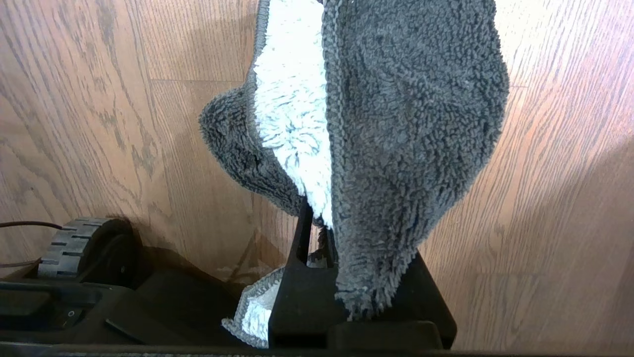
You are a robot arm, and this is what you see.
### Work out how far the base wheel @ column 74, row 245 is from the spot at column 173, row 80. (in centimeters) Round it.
Around 25 cm.

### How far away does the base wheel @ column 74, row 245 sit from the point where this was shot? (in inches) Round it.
Around 16 in.

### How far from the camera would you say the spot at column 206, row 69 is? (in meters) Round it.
The camera is 0.42 m from the spot at column 206, row 69.

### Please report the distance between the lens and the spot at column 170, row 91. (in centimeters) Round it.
Close to 43 cm.

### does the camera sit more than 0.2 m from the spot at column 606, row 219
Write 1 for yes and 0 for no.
1

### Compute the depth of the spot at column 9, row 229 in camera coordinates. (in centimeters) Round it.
That's 52 cm.

